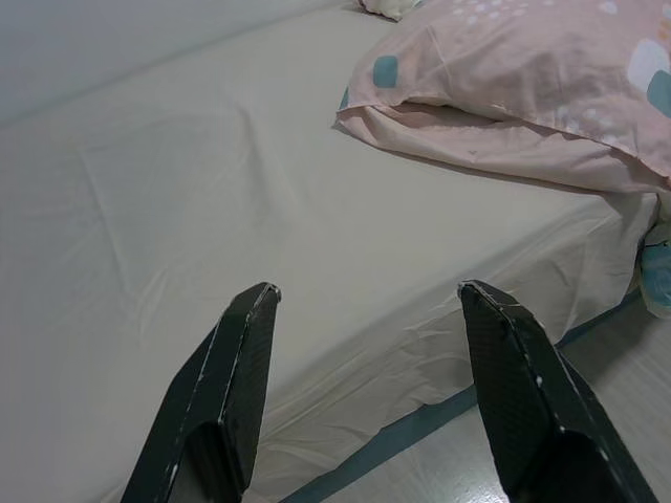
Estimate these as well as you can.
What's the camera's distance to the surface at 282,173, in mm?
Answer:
Estimated at 609 mm.
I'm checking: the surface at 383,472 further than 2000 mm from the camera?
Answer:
no
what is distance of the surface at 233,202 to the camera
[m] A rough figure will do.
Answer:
The surface at 233,202 sits about 0.60 m away.
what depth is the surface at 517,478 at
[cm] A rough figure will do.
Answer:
I'd say 8 cm.
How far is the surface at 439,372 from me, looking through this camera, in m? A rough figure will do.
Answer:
Roughly 0.55 m from the viewpoint.
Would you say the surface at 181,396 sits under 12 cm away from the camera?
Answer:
yes
